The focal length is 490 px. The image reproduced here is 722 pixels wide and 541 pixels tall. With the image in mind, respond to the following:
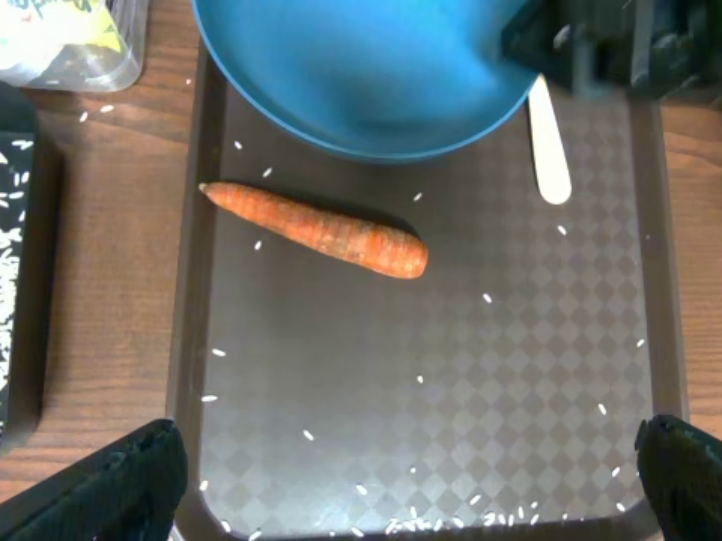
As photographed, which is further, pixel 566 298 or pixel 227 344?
pixel 566 298

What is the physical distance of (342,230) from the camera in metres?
0.270

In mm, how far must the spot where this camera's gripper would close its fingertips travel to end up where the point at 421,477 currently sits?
199

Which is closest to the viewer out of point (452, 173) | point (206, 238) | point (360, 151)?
point (360, 151)

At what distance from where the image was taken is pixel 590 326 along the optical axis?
0.299 meters

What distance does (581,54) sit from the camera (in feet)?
0.626

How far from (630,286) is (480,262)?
105 millimetres

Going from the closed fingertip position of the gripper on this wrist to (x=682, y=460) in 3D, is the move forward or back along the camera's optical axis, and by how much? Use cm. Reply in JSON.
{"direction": "back", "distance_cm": 2.2}

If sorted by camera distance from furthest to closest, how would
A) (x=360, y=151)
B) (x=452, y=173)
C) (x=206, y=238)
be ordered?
1. (x=452, y=173)
2. (x=206, y=238)
3. (x=360, y=151)

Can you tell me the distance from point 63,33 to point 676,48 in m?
0.272

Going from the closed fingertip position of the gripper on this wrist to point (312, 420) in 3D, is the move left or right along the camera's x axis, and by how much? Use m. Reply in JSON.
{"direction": "left", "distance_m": 0.035}

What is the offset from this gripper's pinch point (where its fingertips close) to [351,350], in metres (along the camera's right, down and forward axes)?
(-0.013, 0.012, 0.187)

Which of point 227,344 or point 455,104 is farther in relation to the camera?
point 455,104

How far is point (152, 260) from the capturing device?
28.4 cm

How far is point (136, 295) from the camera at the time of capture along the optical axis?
280mm

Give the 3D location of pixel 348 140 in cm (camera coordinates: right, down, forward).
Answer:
(-0.7, -7.9, 29.7)

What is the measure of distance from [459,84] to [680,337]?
22.2cm

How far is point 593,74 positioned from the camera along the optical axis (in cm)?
19.1

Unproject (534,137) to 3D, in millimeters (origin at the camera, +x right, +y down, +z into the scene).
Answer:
(114, -87, 310)

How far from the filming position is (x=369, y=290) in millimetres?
289

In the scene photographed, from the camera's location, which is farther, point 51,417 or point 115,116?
point 115,116

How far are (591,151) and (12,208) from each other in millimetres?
349

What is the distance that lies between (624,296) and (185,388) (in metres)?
0.272

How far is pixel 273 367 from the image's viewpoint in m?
0.276

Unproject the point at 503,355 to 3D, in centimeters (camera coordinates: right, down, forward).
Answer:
(8.7, 5.2, 29.0)

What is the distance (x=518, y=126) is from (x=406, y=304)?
142 mm

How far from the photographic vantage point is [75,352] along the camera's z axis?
0.893ft
